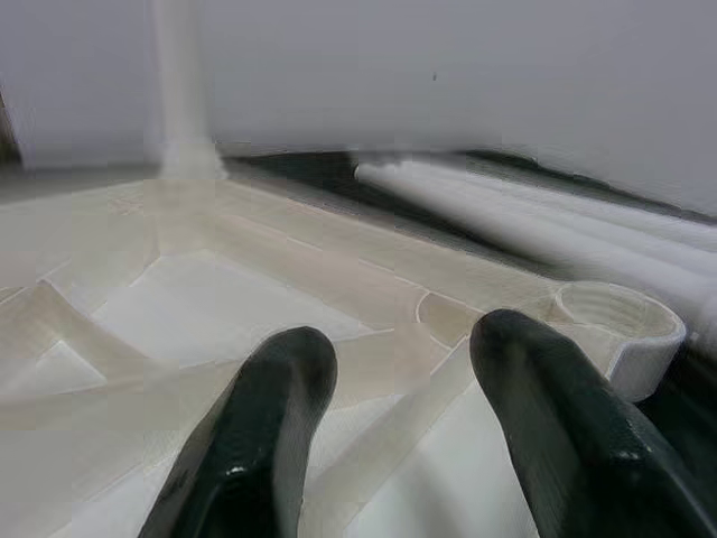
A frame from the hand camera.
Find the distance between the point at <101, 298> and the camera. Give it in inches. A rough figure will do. The point at <101, 298> sits about 10in away.
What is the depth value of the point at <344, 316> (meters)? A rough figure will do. The depth is 0.23m.
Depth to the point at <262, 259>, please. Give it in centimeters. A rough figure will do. It's roughly 28cm from the lens.
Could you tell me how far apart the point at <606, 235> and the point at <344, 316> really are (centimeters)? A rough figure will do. Looks like 19cm.
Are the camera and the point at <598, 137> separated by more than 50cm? Yes
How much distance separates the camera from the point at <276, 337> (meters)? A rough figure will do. Looks like 0.09m.
